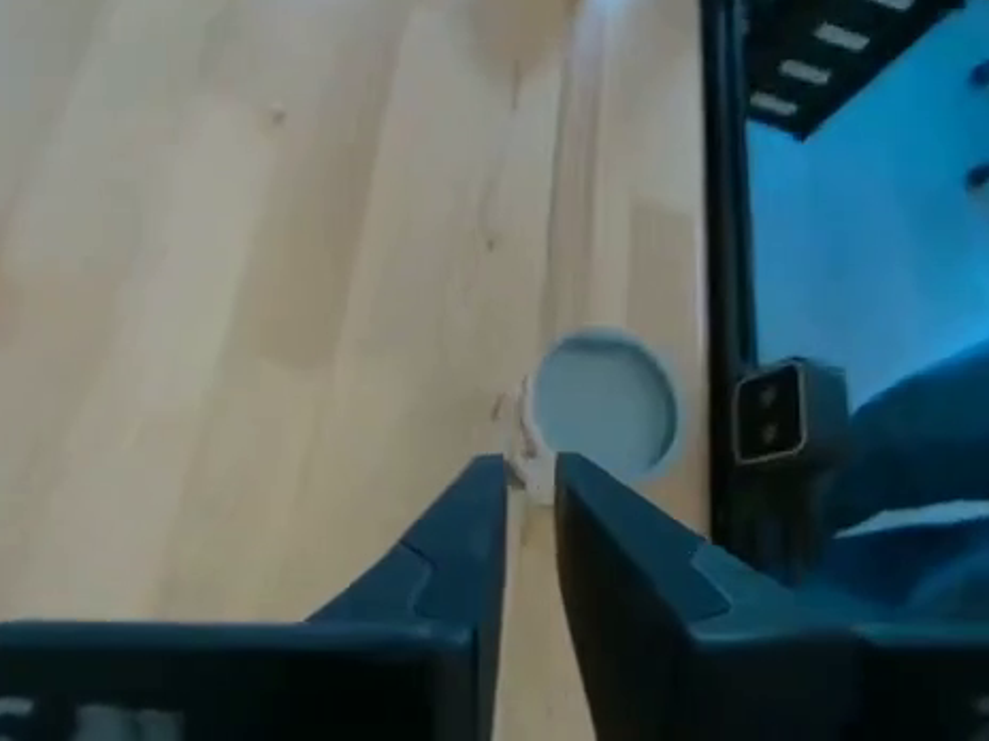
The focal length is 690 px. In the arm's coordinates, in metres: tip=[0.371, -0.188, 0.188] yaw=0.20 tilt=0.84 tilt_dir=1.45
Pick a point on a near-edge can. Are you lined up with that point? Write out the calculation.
Near-edge can: at (604, 397)
Going straight down, the gripper lands at: (328, 604)
Error right in the picture ≈ 0.094 m
Error up in the picture ≈ 0.074 m
Picture right, in the arm's axes = (cos(yaw), sin(yaw)) = (cos(0.20), sin(0.20)) = (0.980, 0.199)
Picture up, in the arm's axes = (-sin(yaw), cos(yaw)) = (-0.199, 0.980)
Move = error right × picture right + error up × picture up = 0.094 × (0.980, 0.199) + 0.074 × (-0.199, 0.980) = (0.077, 0.091) m
Target = tip + move = (0.371, -0.188) + (0.077, 0.091) = (0.448, -0.097) m
Distance to move = √(0.077² + 0.091²) = 0.119 m
Lined up (within 0.02 m)? 0.119 ≥ 0.02, so no
